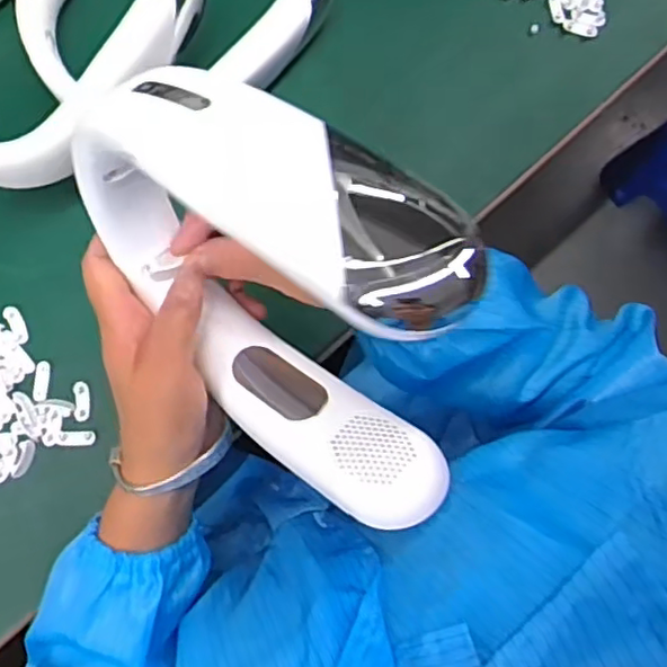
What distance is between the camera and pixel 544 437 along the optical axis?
391 mm

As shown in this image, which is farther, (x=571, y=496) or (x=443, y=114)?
(x=443, y=114)

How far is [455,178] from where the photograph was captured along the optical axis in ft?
2.105

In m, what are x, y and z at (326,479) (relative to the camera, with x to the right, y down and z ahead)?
(-0.003, 0.067, 0.332)

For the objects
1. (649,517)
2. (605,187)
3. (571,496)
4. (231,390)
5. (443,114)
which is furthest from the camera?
(605,187)

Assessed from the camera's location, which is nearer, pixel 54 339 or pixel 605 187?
pixel 54 339

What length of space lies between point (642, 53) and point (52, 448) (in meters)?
0.585

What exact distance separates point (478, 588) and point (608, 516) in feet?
0.214

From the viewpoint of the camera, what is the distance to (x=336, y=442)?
13.31 inches

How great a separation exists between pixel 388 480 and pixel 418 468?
1.5 centimetres

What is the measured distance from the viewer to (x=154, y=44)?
0.492 m

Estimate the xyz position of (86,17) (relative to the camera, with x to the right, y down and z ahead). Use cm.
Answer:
(-19.8, -25.4, 58.0)

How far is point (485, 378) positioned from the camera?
0.429m

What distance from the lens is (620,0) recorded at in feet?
2.086

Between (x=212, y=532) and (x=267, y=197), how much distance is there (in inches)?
17.22

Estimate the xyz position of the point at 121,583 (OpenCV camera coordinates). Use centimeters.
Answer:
(-11.2, 13.2, 38.1)

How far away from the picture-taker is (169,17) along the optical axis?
0.491m

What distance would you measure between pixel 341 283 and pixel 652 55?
1.861 feet

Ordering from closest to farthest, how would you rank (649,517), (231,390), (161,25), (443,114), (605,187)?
(649,517) < (231,390) < (161,25) < (443,114) < (605,187)

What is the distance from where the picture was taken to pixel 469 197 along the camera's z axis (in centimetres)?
64.6

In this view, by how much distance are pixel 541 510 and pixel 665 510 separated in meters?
0.055

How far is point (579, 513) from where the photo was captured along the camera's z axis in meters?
0.325

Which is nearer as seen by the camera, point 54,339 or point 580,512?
point 580,512
